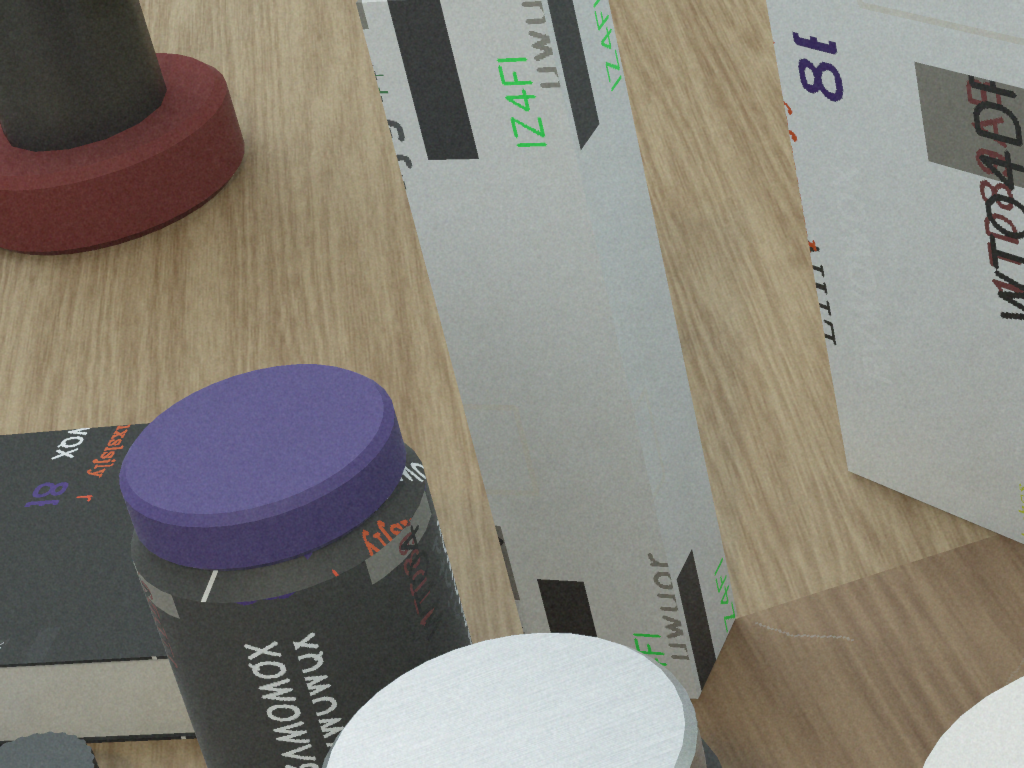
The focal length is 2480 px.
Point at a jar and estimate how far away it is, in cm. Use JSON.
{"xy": [287, 558], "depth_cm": 52.7}
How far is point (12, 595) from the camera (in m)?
0.705
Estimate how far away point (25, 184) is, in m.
0.941
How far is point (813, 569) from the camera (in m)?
0.683
